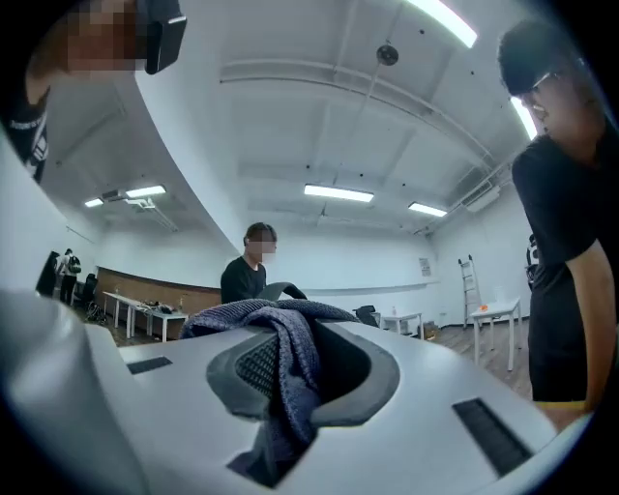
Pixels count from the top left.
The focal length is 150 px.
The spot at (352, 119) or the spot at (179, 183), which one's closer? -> spot at (179, 183)
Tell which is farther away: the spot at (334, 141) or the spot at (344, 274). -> spot at (344, 274)
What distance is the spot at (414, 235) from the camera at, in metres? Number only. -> 4.10
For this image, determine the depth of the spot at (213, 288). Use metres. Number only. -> 2.85
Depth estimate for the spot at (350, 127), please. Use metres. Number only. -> 1.84
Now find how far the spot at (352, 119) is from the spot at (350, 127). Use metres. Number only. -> 0.13
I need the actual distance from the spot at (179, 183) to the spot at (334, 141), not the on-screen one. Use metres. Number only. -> 2.25
